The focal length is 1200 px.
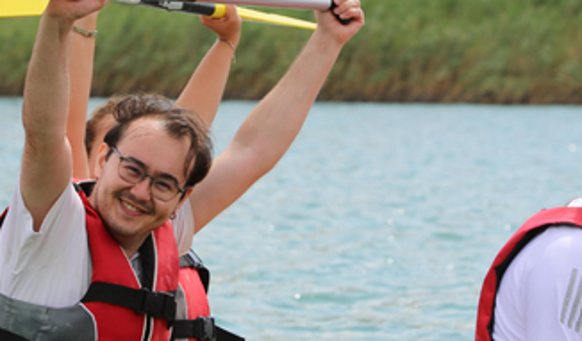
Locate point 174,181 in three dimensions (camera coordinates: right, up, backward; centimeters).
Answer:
(-23, -2, -236)

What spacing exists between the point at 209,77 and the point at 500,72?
2407 cm

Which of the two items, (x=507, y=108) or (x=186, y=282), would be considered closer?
(x=186, y=282)

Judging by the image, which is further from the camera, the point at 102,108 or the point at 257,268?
the point at 257,268

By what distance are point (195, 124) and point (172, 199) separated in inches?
7.1

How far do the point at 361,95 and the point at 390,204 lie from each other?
13123 millimetres

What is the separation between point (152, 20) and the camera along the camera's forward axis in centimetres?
2721

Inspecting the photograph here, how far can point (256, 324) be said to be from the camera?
7975mm

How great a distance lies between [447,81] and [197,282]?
24141mm

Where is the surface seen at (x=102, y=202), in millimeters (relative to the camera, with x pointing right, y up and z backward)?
(-378, -64, -2387)

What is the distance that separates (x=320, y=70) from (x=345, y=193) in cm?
1202

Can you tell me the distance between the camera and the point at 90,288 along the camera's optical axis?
2371mm

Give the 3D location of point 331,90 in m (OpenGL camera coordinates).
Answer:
(0.89, 1.79, -26.78)

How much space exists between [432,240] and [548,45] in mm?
16463

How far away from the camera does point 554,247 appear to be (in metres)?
2.37

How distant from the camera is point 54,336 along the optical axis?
233 centimetres

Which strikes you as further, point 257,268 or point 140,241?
point 257,268

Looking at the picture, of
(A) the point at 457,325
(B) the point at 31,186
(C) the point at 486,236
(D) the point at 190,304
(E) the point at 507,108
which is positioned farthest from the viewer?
(E) the point at 507,108

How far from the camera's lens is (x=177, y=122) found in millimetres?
2417

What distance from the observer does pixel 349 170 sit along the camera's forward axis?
17.1 metres

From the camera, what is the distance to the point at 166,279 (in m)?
2.54

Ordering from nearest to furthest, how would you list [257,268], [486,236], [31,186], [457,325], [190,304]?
[31,186]
[190,304]
[457,325]
[257,268]
[486,236]

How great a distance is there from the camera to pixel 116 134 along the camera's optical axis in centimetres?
242
